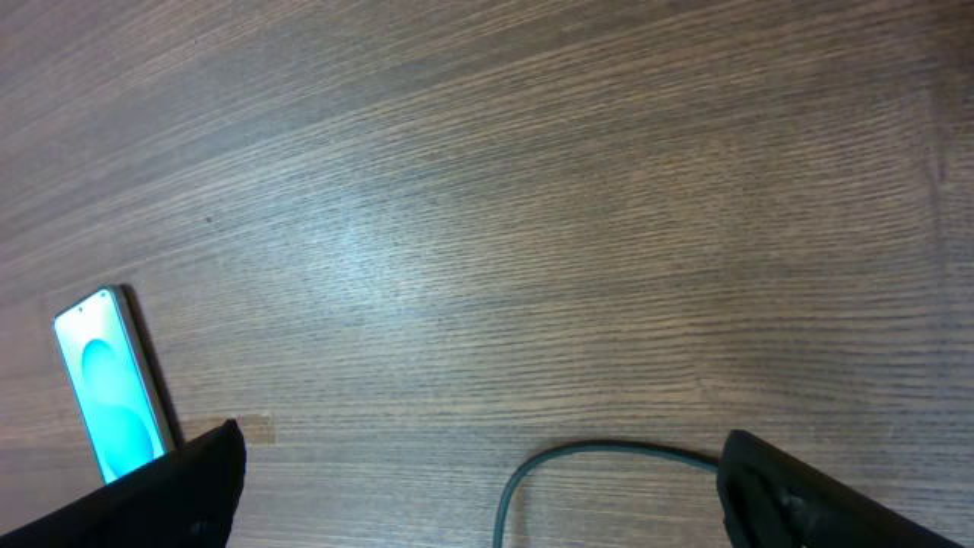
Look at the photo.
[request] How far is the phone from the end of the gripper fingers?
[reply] Around 30.2 cm.
